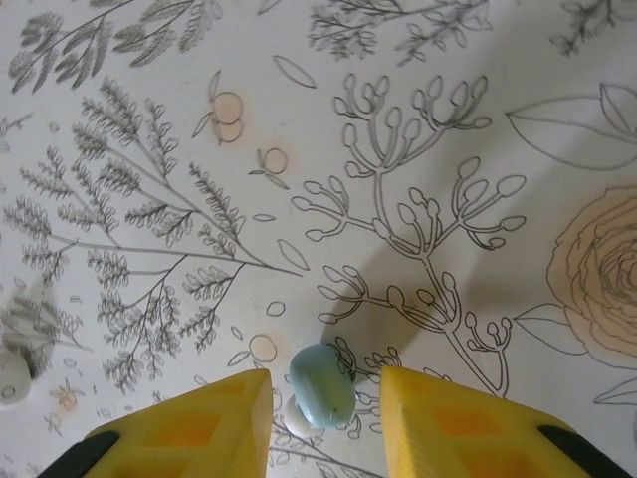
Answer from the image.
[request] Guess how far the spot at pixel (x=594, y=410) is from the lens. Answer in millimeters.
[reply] 87 millimeters
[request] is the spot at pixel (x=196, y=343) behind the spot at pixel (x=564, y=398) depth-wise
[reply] yes
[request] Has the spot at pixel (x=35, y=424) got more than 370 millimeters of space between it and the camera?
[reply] no
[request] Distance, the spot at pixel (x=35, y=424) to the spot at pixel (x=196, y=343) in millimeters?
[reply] 100 millimeters
